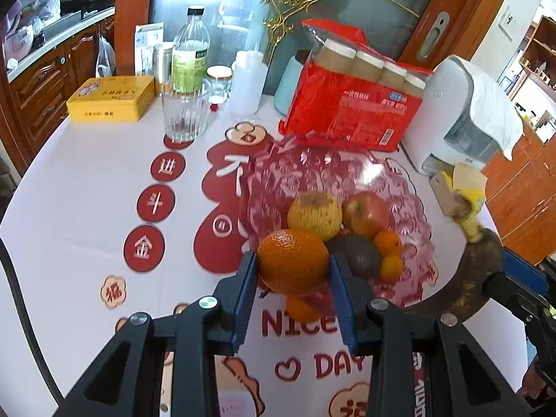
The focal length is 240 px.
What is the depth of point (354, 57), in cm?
32.9
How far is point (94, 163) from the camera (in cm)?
27.9
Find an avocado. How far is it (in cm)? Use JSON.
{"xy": [358, 255], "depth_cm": 25.1}
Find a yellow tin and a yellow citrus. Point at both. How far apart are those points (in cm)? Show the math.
Yellow tin: pixel (111, 98), depth ≈ 30.9 cm
Yellow citrus: pixel (315, 215), depth ≈ 27.0 cm
Offset in the image plane ≈ 40.8 cm
Depth offset = 30.9 − 27.0 = 3.9 cm
Total distance = √(offset in the image plane² + depth offset²) = √(40.8² + 3.9²) = 41.0 cm
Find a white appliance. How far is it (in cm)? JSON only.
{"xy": [460, 116], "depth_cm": 36.4}
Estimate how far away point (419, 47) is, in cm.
42.6
